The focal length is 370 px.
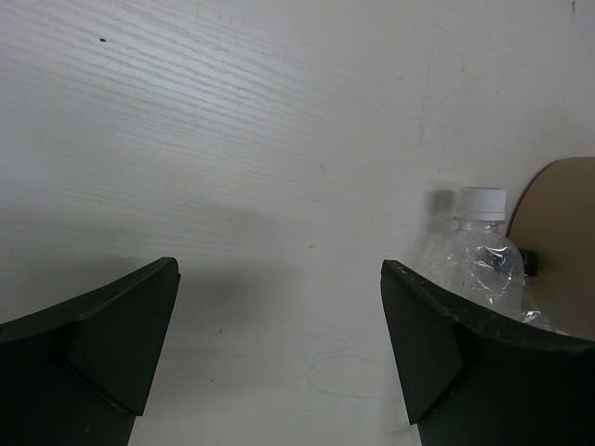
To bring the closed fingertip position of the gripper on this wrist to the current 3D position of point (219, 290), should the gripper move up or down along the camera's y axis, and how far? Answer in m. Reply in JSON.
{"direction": "down", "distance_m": 0.019}

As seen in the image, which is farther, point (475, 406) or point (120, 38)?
point (120, 38)

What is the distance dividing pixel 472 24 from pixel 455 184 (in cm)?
11.3

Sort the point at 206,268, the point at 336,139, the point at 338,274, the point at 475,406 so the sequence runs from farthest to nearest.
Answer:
the point at 338,274, the point at 336,139, the point at 206,268, the point at 475,406

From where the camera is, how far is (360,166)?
0.235m

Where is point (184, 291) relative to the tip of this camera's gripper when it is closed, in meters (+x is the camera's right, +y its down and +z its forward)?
(-0.052, 0.018, 0.049)

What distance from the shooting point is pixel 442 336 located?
0.088 m

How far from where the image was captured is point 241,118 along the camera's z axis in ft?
0.640

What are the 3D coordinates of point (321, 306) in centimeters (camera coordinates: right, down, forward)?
(2.0, 5.3, 24.1)

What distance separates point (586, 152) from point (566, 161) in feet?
0.225

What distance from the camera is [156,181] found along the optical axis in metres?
0.182

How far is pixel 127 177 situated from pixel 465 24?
24.7cm

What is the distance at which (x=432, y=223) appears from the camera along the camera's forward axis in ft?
0.899

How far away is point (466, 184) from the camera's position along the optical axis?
0.282 meters

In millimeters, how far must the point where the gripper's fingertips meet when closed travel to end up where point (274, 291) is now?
78

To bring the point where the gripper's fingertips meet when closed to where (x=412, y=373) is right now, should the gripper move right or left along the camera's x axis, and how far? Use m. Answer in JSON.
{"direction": "right", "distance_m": 0.043}

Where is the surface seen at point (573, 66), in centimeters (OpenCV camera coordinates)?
(25.0, -14.2, 31.9)

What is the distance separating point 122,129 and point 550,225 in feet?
0.982

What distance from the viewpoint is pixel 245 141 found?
0.651 feet

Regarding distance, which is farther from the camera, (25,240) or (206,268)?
(206,268)

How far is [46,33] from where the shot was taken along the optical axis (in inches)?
5.97

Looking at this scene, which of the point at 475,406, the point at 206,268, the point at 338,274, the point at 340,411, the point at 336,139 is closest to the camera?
the point at 475,406

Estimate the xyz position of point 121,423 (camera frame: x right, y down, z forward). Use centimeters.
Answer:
(-4.8, 5.6, 10.3)

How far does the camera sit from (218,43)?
0.183 meters

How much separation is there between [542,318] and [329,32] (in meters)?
0.267

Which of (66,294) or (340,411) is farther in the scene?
(340,411)
